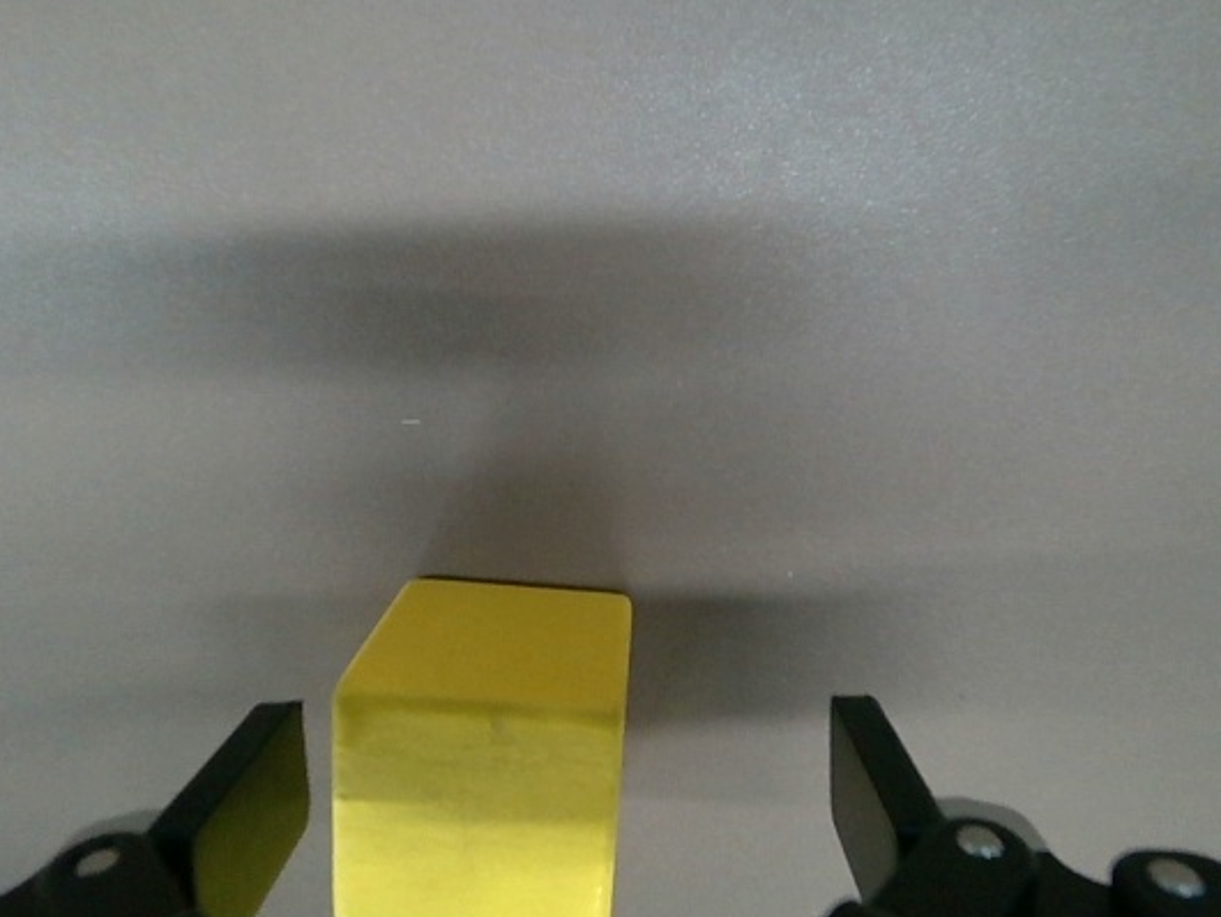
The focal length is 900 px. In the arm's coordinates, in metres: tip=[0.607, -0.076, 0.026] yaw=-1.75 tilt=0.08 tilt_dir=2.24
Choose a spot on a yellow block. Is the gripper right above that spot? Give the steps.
Yellow block: at (489, 759)
Spot straight below the gripper: (569, 715)
Gap right in the picture ≈ -0.012 m
Gap up in the picture ≈ 0.001 m
Picture right, in the arm's axes = (cos(yaw), sin(yaw)) = (cos(-1.75), sin(-1.75)) = (-0.178, -0.984)
Picture up, in the arm's axes = (-sin(yaw), cos(yaw)) = (0.984, -0.178)
Move = gap right × picture right + gap up × picture up = -0.012 × (-0.178, -0.984) + 0.001 × (0.984, -0.178) = (0.003, 0.012) m
Target = tip + move = (0.607, -0.076) + (0.003, 0.012) = (0.610, -0.064) m
Distance to move = √(0.003² + 0.012²) = 0.012 m
Lined up (within 0.02 m)? 0.012 < 0.02, so yes
